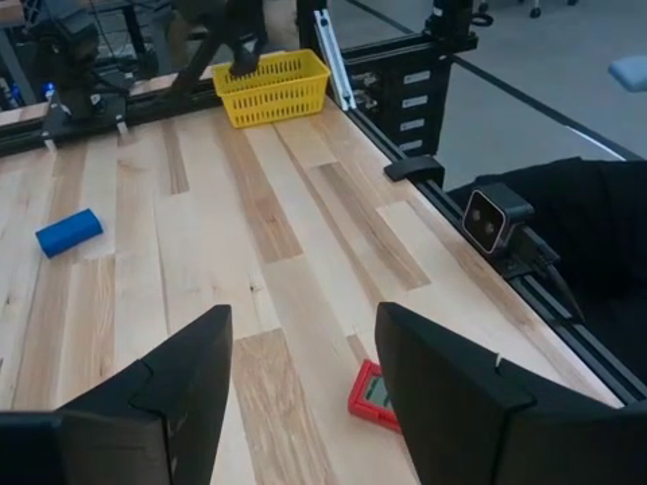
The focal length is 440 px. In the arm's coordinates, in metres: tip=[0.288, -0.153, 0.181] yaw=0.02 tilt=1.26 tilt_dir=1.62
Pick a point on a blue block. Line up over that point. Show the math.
Blue block: pixel (68, 233)
Going straight down, the gripper lands: below the image
Error right in the image ~ -0.240 m
Error up in the image ~ 0.291 m
Image right, in the arm's axes = (cos(yaw), sin(yaw)) = (cos(0.02), sin(0.02)) = (1.000, 0.020)
Image up, in the arm's axes = (-sin(yaw), cos(yaw)) = (-0.020, 1.000)
Move = error right * image right + error up * image up = -0.240 * (1.000, 0.020) + 0.291 * (-0.020, 1.000) = (-0.246, 0.286) m
New position = tip + move = (0.288, -0.153) + (-0.246, 0.286) = (0.042, 0.133) m
Distance to move = sqrt((-0.246)**2 + 0.286**2) = 0.377 m
Lined up already (within 0.02 m)? 0.377 >= 0.02, so no
